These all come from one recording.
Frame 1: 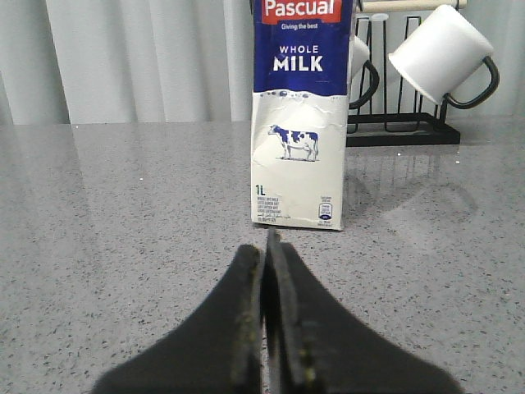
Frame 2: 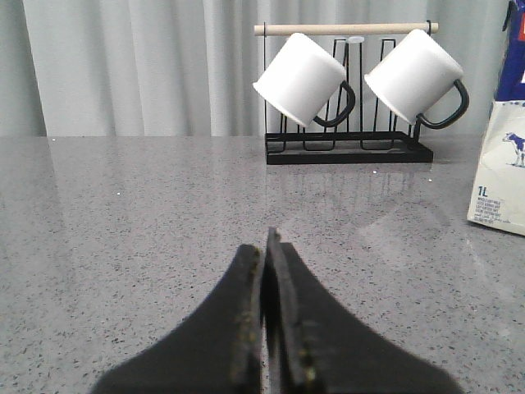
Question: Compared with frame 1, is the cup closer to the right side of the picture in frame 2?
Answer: no

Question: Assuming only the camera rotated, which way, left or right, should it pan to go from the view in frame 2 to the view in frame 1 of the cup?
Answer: left

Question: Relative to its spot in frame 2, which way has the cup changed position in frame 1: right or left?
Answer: right

